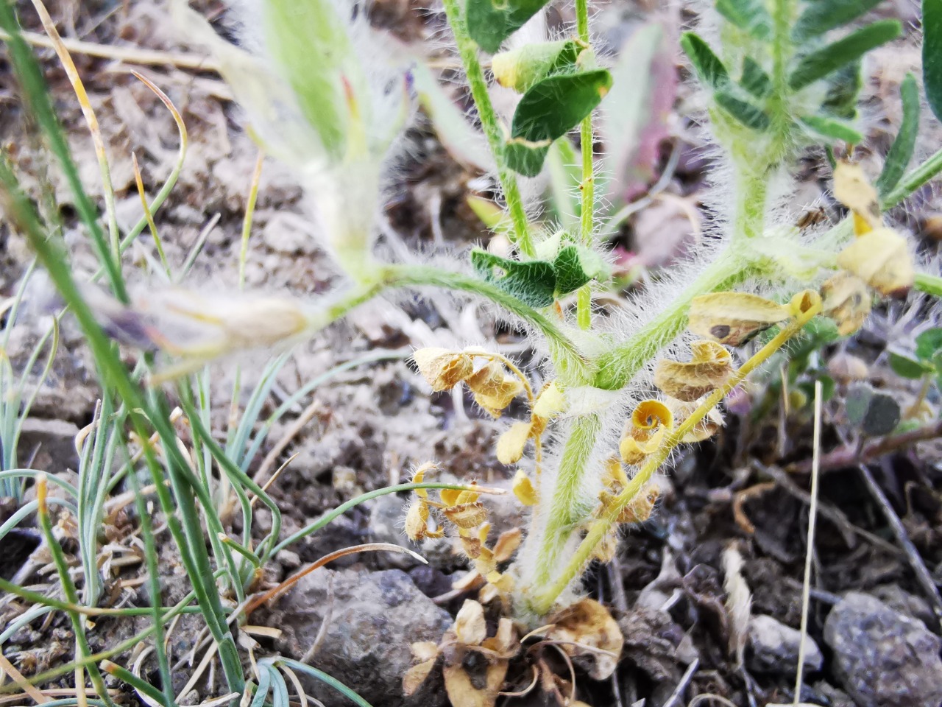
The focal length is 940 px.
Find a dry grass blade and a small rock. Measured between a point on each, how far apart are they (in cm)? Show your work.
Dry grass blade: pixel (324, 562), depth ≈ 10.3 cm
Small rock: pixel (779, 648), depth ≈ 10.7 cm
Offset across the image ≈ 5.2 cm
Depth offset = 10.7 − 10.3 = 0.4 cm
Distance = √(offset across the image² + depth offset²) = √(5.2² + 0.4²) = 5.2 cm
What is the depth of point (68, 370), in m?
0.124
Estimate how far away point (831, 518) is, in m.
0.120
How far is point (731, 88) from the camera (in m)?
0.075
